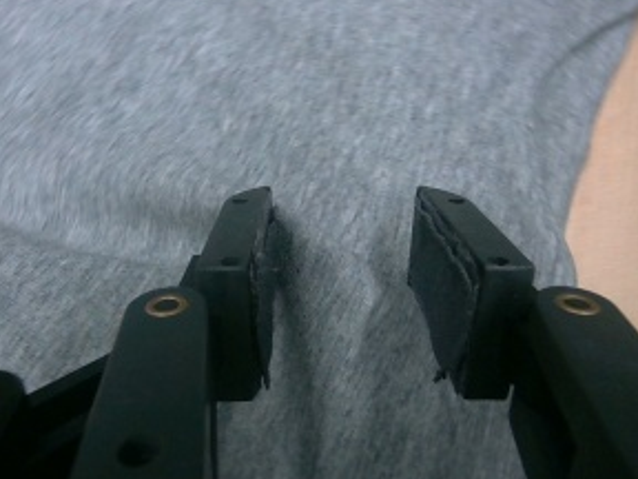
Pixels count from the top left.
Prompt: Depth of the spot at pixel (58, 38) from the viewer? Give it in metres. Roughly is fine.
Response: 0.12 metres

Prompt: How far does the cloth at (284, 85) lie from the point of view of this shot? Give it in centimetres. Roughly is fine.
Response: 12 centimetres

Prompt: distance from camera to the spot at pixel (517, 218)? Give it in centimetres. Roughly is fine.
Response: 11 centimetres

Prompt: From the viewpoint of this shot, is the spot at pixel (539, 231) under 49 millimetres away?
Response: no

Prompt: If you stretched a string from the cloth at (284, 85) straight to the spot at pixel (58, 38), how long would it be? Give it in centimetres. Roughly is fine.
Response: 6 centimetres

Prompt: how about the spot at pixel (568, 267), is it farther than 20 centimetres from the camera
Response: no

